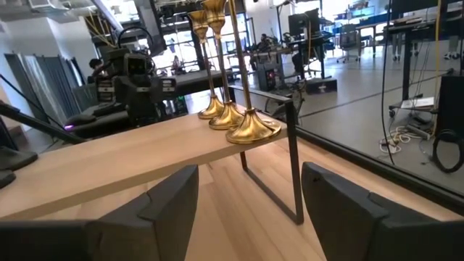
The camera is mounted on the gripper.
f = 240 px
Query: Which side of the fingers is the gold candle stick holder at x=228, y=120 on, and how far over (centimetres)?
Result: left 1.4
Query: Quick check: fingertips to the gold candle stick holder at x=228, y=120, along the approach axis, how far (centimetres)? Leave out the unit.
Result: 21.6
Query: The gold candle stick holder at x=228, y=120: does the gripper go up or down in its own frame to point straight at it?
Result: down
